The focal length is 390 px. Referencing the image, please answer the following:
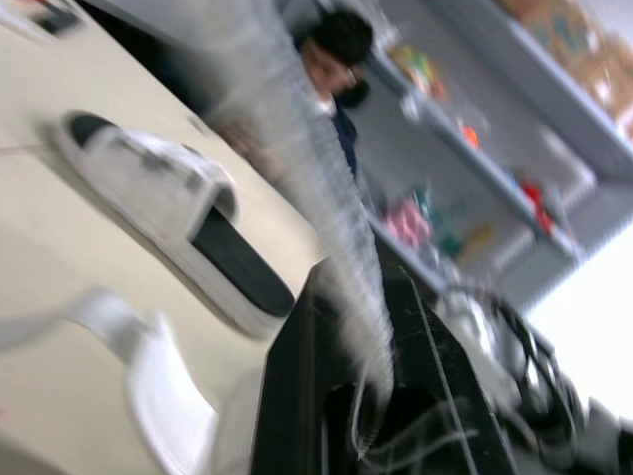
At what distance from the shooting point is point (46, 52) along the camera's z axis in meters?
0.451

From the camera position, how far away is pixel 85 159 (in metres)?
0.320

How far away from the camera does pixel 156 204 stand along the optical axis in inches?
12.73

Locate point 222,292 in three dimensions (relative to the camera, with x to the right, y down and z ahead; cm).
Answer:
(-8.1, 4.7, 33.4)

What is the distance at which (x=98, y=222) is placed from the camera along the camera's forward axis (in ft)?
1.003

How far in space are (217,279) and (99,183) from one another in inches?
4.97

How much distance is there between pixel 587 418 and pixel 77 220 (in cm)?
44.2

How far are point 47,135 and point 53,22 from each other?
0.279m

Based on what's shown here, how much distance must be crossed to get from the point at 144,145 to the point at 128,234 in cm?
7.5

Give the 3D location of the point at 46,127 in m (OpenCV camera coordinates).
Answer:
(-0.243, -0.099, 0.346)

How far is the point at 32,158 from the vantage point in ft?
0.994

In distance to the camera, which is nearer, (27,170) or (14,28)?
(27,170)

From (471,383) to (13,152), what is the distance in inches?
14.04

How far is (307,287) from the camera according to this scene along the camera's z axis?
0.073 meters

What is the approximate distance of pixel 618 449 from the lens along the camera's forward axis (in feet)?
1.031

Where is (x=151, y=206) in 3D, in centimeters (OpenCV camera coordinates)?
(-13.8, -2.6, 32.4)

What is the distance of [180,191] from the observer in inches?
12.70

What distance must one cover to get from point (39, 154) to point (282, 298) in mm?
240

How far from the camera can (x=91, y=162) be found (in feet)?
1.049
